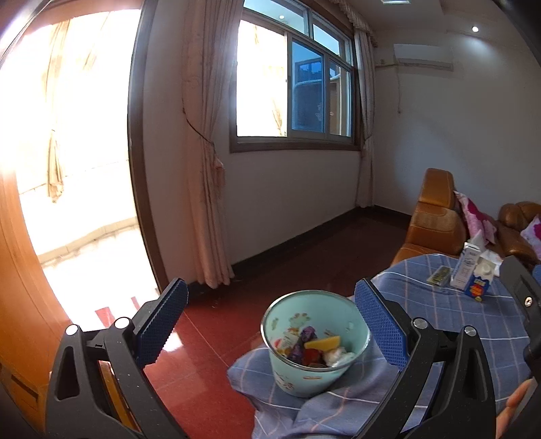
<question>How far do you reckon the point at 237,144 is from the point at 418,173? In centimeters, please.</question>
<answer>231.7 centimeters</answer>
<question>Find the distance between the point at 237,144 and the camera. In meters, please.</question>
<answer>1.170 meters</answer>
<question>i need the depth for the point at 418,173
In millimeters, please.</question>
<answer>2137 millimeters</answer>
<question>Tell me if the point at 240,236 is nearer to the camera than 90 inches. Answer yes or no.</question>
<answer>Yes</answer>
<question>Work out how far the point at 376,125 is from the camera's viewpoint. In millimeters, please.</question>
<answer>2336 millimeters</answer>
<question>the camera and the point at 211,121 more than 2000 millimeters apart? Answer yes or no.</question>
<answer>No</answer>
